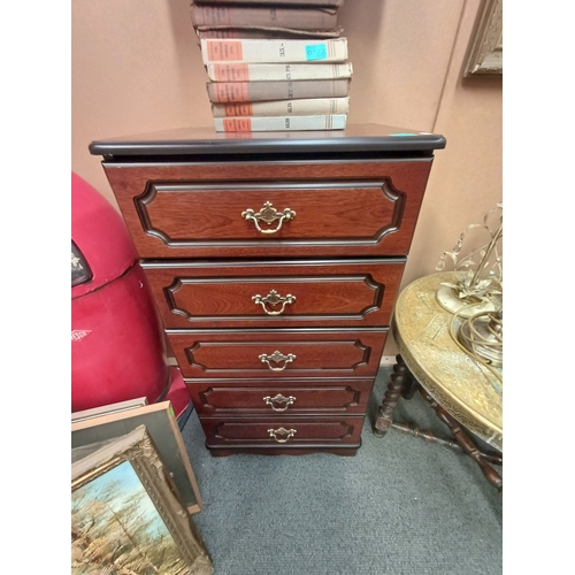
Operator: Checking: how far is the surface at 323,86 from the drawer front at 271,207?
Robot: Straight line: 269 mm.
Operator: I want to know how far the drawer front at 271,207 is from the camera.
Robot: About 570 mm.
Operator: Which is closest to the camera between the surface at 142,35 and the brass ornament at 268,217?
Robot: The brass ornament at 268,217, it seems.
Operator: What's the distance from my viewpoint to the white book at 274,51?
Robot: About 625 mm from the camera.
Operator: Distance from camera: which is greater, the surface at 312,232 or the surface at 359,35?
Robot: The farther one is the surface at 359,35.
